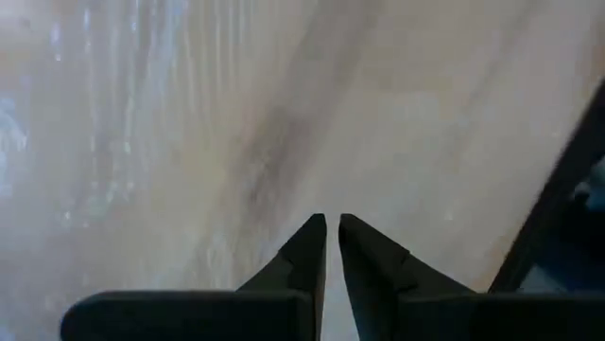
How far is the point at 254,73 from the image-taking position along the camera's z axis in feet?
0.67

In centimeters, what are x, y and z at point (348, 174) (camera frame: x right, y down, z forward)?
(3.0, 0.1, 21.2)

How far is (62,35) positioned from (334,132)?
187 millimetres

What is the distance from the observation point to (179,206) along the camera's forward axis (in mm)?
209

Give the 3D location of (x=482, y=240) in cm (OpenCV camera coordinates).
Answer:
(12.9, 4.9, 22.1)

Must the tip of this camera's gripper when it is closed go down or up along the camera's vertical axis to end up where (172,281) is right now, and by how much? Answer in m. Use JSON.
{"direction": "down", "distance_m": 0.057}

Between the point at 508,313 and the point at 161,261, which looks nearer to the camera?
the point at 508,313

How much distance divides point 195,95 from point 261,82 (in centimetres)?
4.5

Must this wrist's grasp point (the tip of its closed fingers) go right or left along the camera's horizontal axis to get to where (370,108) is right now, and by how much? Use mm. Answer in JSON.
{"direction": "right", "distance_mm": 34}

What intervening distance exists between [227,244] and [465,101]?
0.19 metres

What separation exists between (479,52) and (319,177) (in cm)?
13.9

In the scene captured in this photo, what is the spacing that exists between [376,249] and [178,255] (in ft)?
0.58

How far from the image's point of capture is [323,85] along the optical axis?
0.674 feet

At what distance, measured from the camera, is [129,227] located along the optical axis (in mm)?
209

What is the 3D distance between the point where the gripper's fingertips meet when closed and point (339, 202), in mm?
105

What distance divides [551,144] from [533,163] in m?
0.02

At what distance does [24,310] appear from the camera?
21.0 centimetres

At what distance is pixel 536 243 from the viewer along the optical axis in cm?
22.2

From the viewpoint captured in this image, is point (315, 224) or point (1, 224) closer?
point (315, 224)

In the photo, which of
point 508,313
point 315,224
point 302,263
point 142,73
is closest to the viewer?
point 508,313

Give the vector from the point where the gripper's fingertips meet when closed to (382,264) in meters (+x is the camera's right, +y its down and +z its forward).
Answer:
(0.007, 0.001, -0.041)

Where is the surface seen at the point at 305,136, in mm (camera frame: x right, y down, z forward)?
(0, -25, 208)

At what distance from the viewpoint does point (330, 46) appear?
0.20m

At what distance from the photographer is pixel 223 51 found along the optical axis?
0.20 m

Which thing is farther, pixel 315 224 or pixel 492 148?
pixel 492 148

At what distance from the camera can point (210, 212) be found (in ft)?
0.69

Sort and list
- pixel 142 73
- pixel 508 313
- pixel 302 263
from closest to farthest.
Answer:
pixel 508 313
pixel 302 263
pixel 142 73
